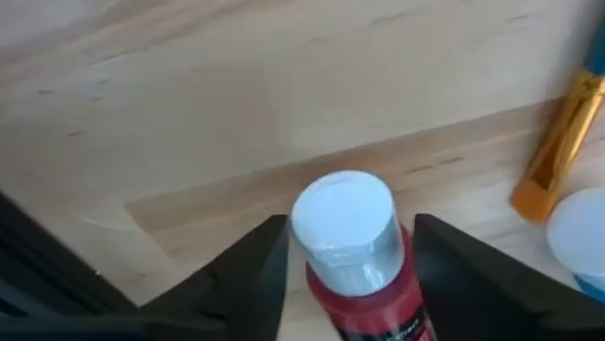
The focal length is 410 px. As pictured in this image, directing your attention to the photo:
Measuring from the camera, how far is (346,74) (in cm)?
9.7

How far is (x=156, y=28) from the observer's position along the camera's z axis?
0.088m

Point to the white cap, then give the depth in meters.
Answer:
(345, 220), 0.103 meters

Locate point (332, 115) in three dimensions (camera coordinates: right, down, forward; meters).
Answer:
(0.008, -0.014, 0.105)

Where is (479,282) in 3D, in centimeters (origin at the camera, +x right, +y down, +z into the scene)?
(3.1, 2.0, 7.2)

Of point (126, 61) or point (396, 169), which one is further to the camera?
point (396, 169)

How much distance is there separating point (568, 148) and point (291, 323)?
0.135 meters

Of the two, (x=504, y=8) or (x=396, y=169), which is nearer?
(x=504, y=8)

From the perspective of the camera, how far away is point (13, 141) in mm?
109

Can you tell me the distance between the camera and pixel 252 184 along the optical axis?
0.123 meters

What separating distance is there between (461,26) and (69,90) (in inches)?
3.59

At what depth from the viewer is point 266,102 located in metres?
0.102

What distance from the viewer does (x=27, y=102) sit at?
3.96 inches

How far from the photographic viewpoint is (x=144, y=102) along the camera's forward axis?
10.1 centimetres

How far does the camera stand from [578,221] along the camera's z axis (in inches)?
4.72

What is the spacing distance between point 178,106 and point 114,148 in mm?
24

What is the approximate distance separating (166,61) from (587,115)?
10.2 centimetres

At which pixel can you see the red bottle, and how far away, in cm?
[366, 308], 10.9 cm

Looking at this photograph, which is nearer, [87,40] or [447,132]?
[87,40]
